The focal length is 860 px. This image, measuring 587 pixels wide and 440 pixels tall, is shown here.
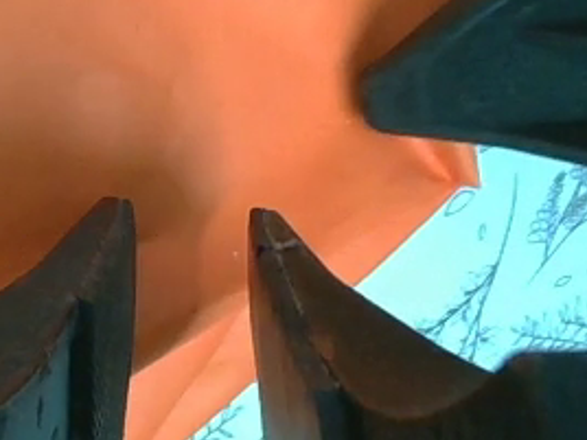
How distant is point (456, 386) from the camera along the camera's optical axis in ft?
0.25

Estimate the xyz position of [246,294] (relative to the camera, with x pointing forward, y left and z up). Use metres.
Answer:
(0.177, 0.010, -0.015)

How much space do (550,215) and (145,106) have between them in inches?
4.66

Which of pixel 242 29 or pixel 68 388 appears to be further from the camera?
pixel 242 29

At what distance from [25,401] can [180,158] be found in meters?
0.10

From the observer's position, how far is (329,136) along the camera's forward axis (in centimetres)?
17.8

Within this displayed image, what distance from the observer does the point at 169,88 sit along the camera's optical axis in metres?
0.15

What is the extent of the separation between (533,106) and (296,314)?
0.09m

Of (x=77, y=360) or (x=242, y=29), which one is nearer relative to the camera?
(x=77, y=360)

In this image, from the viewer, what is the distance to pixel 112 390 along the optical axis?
12.0 centimetres

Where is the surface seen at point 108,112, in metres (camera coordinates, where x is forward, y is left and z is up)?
(0.149, 0.033, 0.019)

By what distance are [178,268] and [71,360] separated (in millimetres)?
79

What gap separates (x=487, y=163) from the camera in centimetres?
20.9

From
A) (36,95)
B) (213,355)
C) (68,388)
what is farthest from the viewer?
(213,355)

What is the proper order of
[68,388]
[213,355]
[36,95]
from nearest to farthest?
[68,388]
[36,95]
[213,355]

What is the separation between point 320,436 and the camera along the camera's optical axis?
2.62 inches

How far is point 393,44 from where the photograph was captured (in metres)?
0.18

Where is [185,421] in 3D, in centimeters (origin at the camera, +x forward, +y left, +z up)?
(18.0, 2.3, -4.1)

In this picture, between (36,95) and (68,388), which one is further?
(36,95)

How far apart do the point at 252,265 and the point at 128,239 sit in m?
0.02

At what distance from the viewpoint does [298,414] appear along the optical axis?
77 millimetres

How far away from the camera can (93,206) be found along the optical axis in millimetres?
145
